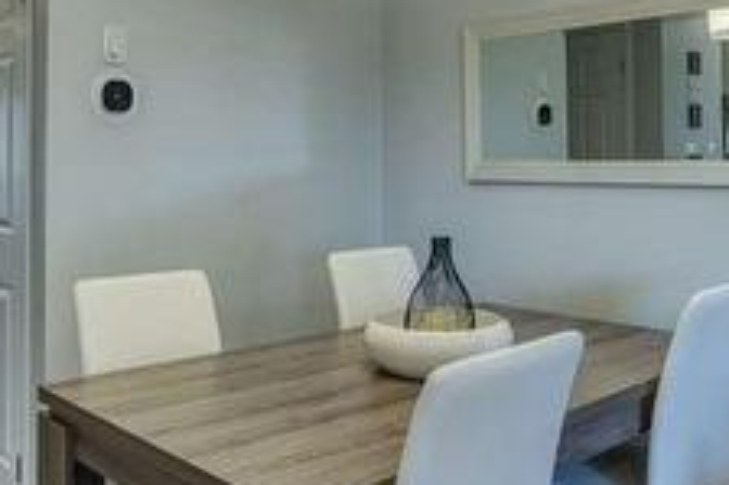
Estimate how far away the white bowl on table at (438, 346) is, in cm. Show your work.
Edge pixels: (365, 349), (514, 341)
Real span ≈ 33.4 cm
Span in the image = √((514 - 365)² + (349 - 341)²) = 149 px
Focal length ≈ 810 px
Depth = focal length · real span / span in the image = 810 · 33.4 / 149 = 181.6 cm
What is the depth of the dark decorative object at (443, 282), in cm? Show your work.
Edge pixels: (439, 234), (439, 331)
Real span ≈ 23.1 cm
Span in the image = 331 - 234 = 97 px
Depth = focal length · real span / span in the image = 810 · 23.1 / 97 = 192.9 cm
